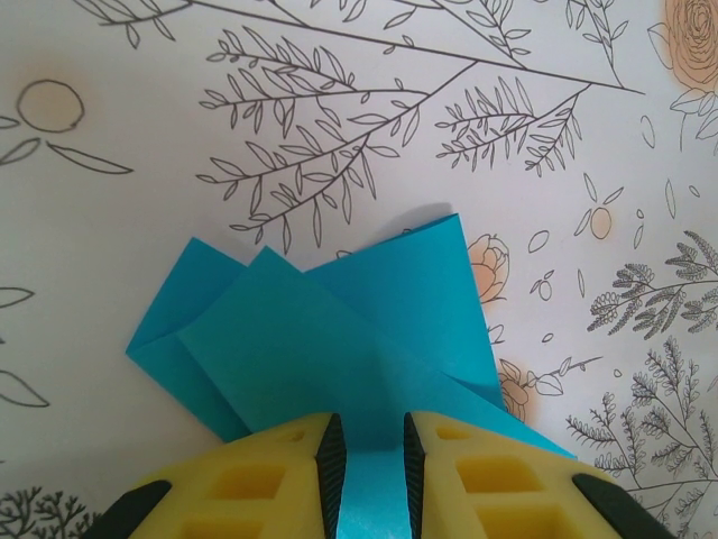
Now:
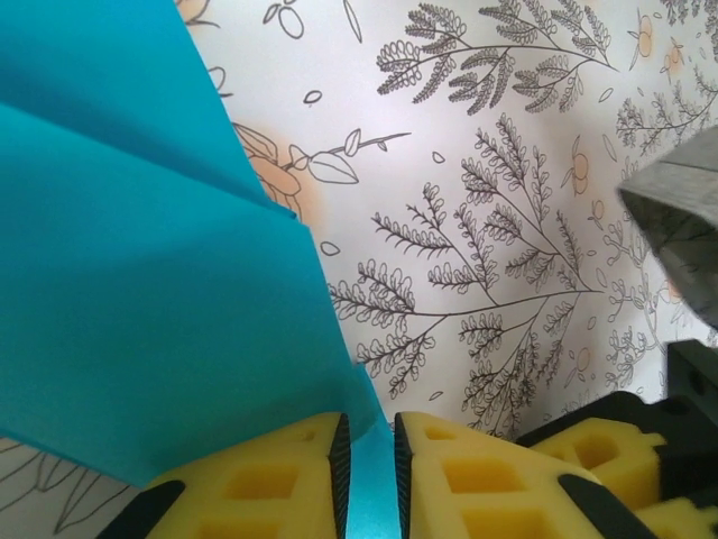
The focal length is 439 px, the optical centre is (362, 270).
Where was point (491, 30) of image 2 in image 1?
[672, 274]
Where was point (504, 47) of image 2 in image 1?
[679, 285]
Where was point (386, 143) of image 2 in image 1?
[585, 365]
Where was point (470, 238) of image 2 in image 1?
[629, 433]
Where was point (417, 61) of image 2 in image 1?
[616, 304]
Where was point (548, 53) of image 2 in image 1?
[713, 285]
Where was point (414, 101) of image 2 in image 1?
[609, 333]
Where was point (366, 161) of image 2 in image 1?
[570, 378]
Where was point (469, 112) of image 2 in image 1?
[645, 338]
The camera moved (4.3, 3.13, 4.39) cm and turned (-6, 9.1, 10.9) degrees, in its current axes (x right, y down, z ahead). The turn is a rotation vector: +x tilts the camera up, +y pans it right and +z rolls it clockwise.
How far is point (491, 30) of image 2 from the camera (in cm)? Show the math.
In image 1: (672, 274)
Lens distortion: small
Without the rotation = (672, 274) rotated by (6, -9.1, -10.9) degrees = (572, 182)
Shift in y = 182 - 30 = 152 px
Pixels from centre = 182 - 270 = -88 px
Depth = (focal length * move down - pixels from centre * move ahead) / shift = (439 * 3.13 - (-88) * 4.39) / 152 = (1374.07 - (-386.32)) / 152 = 1760.39 / 152 = 11.6 cm
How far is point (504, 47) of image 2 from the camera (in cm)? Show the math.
In image 1: (679, 285)
Lens distortion: small
Without the rotation = (679, 285) rotated by (6, -9.1, -10.9) degrees = (579, 191)
Shift in y = 191 - 47 = 144 px
Pixels from centre = 191 - 270 = -79 px
Depth = (focal length * move down - pixels from centre * move ahead) / shift = (439 * 3.13 - (-79) * 4.39) / 144 = (1374.07 - (-346.81)) / 144 = 1720.88 / 144 = 12.0 cm
